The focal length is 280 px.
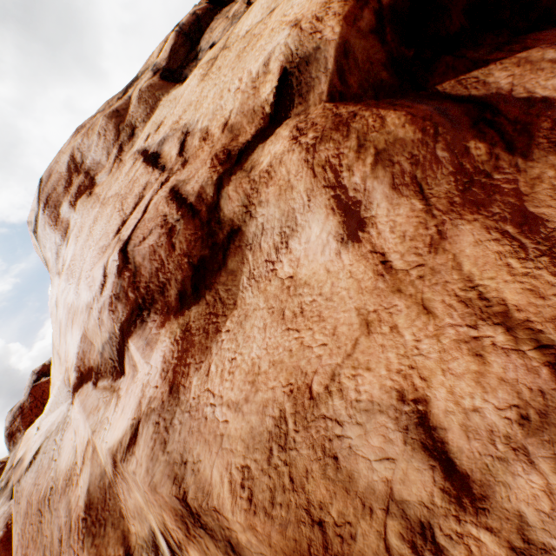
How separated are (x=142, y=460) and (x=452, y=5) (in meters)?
5.92

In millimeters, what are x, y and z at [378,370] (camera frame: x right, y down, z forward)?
(630, 581, 1745)

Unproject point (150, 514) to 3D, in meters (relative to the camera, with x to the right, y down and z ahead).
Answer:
(-1.14, 2.12, 2.49)

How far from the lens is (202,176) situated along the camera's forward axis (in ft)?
12.1

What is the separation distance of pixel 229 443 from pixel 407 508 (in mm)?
1240

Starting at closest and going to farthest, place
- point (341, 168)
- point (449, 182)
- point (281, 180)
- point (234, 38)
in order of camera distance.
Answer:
point (449, 182), point (341, 168), point (281, 180), point (234, 38)

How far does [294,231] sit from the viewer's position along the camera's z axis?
2.83 m

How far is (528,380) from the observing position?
1.31 m

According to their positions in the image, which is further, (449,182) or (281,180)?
(281,180)

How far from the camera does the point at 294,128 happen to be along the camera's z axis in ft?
10.5

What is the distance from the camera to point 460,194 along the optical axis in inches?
83.6

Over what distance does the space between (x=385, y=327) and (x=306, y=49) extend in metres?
3.28

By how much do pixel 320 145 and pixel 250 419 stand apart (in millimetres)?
2560

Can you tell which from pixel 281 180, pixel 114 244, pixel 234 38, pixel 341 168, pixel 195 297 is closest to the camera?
pixel 341 168

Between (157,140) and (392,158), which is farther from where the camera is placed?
(157,140)

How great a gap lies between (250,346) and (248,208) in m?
1.61

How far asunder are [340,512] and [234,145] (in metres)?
3.83

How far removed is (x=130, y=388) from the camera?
330 centimetres

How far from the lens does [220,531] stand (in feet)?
6.20

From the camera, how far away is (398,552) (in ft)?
4.21

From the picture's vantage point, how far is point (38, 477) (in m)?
4.21

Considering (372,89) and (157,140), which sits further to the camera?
(157,140)

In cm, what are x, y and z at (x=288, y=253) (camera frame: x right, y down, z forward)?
(11, -25, 280)
